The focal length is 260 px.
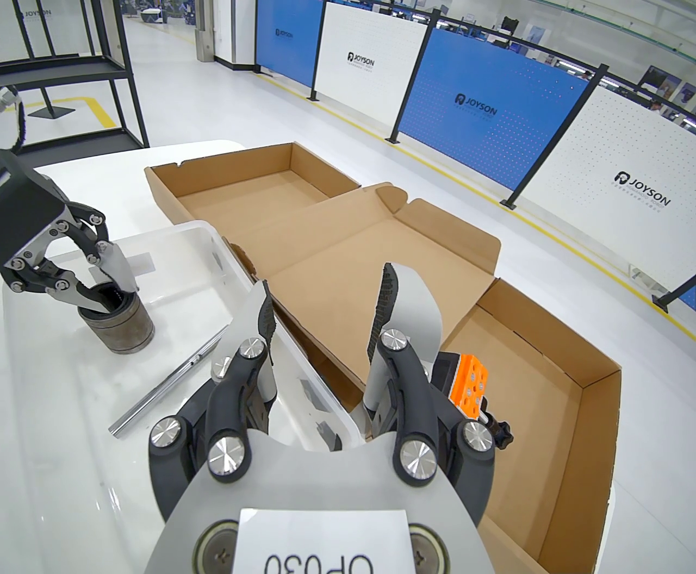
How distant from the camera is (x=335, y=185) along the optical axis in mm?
541

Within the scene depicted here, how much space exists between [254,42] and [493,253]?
4.735 metres

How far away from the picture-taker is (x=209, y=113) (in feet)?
7.893

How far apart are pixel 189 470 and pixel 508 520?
1.153 ft

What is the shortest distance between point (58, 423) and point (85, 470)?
0.056 metres

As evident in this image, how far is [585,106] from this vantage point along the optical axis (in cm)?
163.7

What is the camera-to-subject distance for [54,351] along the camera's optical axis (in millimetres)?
279

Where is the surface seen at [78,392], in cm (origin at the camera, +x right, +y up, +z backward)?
(-25.4, -10.8, -26.1)

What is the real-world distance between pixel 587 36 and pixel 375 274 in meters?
3.667

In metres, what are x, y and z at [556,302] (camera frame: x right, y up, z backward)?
(1.371, -0.103, -1.520)

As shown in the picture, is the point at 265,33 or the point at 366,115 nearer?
the point at 366,115

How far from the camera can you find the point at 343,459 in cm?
6.2

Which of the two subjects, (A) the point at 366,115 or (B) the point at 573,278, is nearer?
(B) the point at 573,278

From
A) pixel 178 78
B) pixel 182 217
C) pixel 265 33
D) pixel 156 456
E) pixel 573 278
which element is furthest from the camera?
pixel 265 33

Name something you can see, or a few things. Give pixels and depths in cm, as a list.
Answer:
- sleeve [123,326]: 26.6 cm

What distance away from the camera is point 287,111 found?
274.9cm

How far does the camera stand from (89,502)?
21.0 cm

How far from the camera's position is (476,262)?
0.416 m
